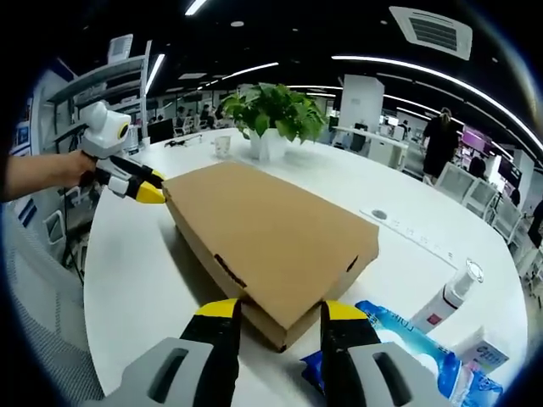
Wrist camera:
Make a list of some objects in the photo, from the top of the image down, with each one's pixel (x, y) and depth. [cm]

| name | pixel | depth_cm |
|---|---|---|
| green potted plant | [269, 115] | 50.6 |
| white chair | [197, 120] | 475.8 |
| white chair | [188, 122] | 469.4 |
| white cup | [222, 144] | 65.3 |
| white chair | [414, 158] | 212.1 |

